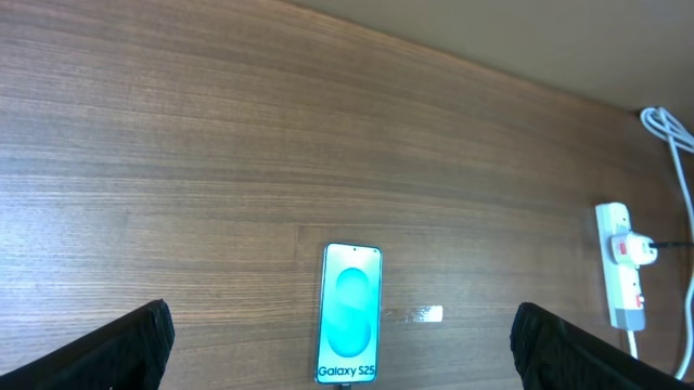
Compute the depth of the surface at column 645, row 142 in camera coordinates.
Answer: 71.4 centimetres
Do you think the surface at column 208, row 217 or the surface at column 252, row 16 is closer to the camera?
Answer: the surface at column 208, row 217
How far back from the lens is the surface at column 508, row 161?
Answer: 54.1 centimetres
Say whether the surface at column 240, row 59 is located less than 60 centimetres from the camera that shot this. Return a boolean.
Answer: true
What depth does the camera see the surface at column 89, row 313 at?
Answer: 29.9 centimetres
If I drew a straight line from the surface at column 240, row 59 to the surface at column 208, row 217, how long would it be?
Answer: 18.6 centimetres
